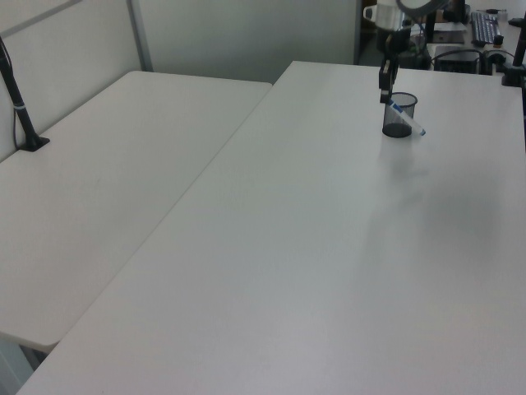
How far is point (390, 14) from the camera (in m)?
1.082
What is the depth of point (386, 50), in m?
1.132
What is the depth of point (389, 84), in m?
1.157
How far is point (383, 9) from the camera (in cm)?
108.8
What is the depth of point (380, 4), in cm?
109.8
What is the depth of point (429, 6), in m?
0.951
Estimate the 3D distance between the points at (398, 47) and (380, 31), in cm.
5.3
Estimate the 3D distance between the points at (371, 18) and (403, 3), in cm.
18.0
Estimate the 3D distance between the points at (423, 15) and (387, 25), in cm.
13.3
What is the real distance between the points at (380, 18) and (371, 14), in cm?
5.3
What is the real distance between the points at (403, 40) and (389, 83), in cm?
9.7
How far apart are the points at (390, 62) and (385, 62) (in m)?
0.013
